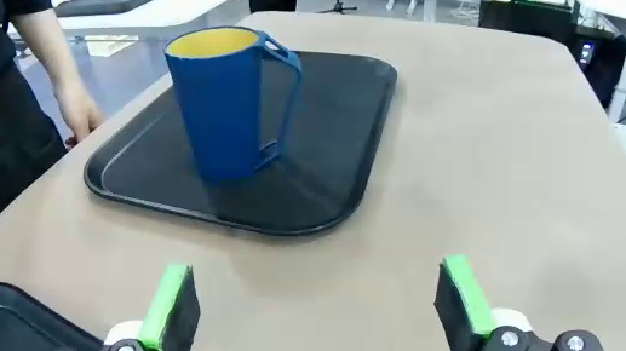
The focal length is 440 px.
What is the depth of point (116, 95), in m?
2.558
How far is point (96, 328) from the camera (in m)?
0.249
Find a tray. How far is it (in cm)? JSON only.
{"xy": [308, 190], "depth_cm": 36.5}
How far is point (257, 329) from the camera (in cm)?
25.7
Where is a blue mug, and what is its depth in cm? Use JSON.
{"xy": [213, 63], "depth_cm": 31.4}
